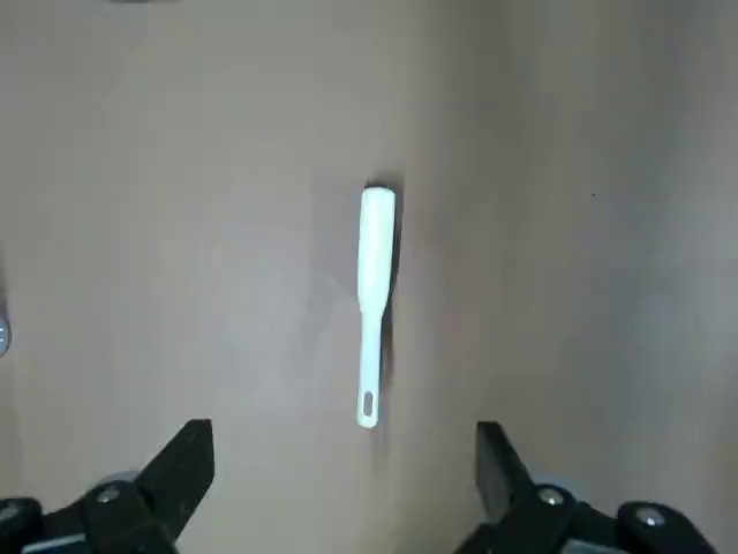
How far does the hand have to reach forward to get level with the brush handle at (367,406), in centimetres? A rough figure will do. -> about 35 cm
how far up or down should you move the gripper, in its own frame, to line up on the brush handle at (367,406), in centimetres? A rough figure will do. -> 14 cm down
